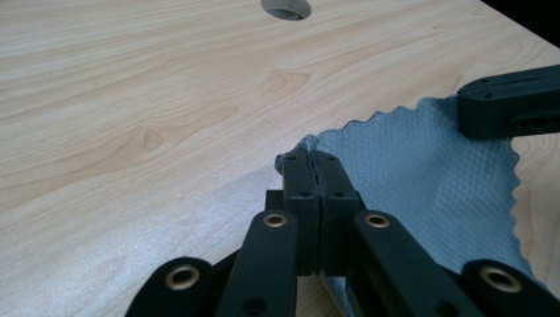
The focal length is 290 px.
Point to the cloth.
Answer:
(411,178)

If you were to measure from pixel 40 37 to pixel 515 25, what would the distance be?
0.473 m

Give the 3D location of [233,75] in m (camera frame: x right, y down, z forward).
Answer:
(-0.035, -0.061, 0.212)

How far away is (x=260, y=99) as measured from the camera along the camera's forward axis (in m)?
0.203

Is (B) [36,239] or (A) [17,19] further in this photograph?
(A) [17,19]

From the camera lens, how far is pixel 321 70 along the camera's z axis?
0.760 feet

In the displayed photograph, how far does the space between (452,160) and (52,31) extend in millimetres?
274

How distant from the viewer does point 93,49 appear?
0.205 m

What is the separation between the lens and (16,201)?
139mm

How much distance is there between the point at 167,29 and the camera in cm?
23.0

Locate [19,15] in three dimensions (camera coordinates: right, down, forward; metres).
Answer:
(-0.193, -0.106, 0.212)

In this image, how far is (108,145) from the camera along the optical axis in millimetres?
164

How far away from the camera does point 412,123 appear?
122 millimetres

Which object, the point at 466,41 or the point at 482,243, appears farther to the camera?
the point at 466,41

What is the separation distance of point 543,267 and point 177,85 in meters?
0.253

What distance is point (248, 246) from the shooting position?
0.205 ft

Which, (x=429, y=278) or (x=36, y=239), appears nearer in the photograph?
(x=429, y=278)

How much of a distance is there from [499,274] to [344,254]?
0.035 meters
